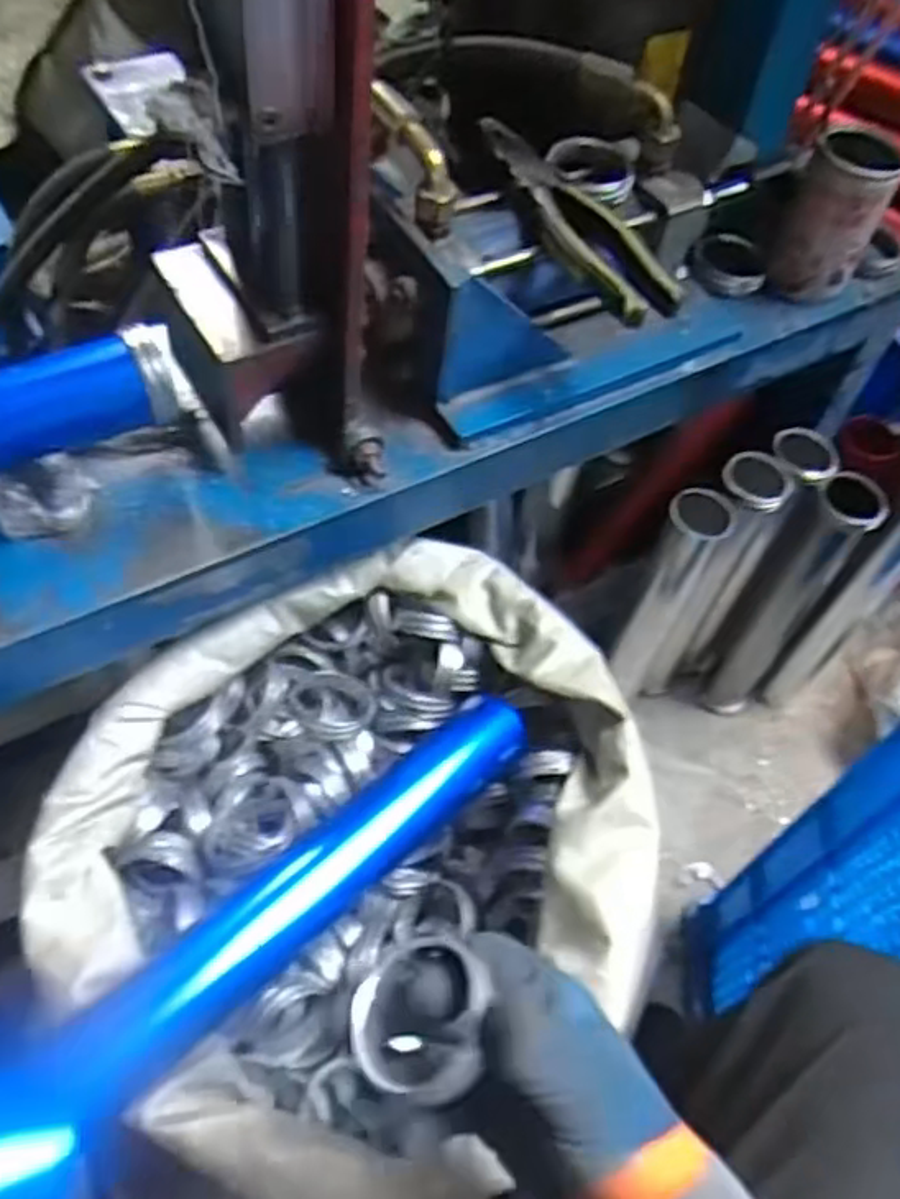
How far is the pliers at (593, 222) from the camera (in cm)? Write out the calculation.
Edges: (478, 124), (672, 315)
Physical span across the line of sight ≈ 17.1 cm
Span in pixels = sqrt((672 - 478)^2 + (315 - 124)^2) = 272 px
Focal length ≈ 950 px
Depth = focal length * physical span / span in pixels = 950 * 17.1 / 272 = 59.7 cm
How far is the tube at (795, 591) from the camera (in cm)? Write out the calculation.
Edges: (870, 479), (701, 702)
Physical span across the line of sight ≈ 28.4 cm
Span in pixels = sqrt((870 - 701)^2 + (702 - 479)^2) = 280 px
Depth = focal length * physical span / span in pixels = 950 * 28.4 / 280 = 96.4 cm
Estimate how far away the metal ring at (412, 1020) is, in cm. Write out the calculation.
Edges: (423, 935), (424, 1108)
Physical span across the line of sight ≈ 6.7 cm
Span in pixels = sqrt((424 - 423)^2 + (1108 - 935)^2) = 173 px
Depth = focal length * physical span / span in pixels = 950 * 6.7 / 173 = 36.8 cm
